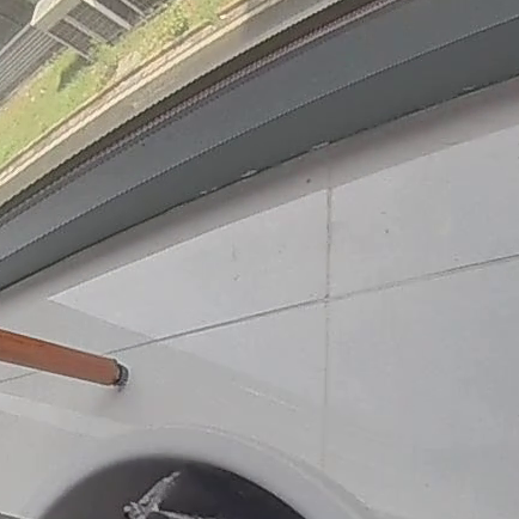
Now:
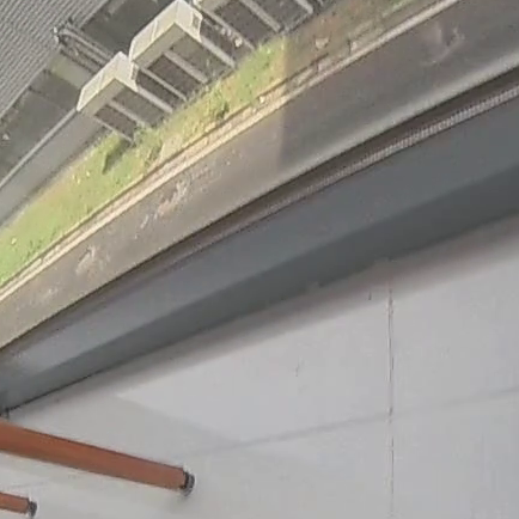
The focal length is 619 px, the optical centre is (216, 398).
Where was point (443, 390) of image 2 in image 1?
[380, 272]
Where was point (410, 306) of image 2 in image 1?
[350, 189]
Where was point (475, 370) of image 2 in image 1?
[414, 251]
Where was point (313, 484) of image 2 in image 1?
[247, 373]
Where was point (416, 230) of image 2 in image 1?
[358, 110]
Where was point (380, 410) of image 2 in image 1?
[316, 295]
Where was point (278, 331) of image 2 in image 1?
[215, 220]
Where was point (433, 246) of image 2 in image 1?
[375, 128]
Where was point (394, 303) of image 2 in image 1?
[333, 186]
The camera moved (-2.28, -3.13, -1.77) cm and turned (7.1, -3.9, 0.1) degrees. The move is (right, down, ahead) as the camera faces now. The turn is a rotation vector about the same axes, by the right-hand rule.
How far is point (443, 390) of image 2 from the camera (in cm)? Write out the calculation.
Same point in image 1: (380, 272)
Lens distortion: too large to triangulate
Depth by eye ≈ 45.5 cm
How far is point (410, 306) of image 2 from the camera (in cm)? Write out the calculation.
Same point in image 1: (350, 189)
Lens distortion: too large to triangulate
Depth by eye ≈ 50.0 cm
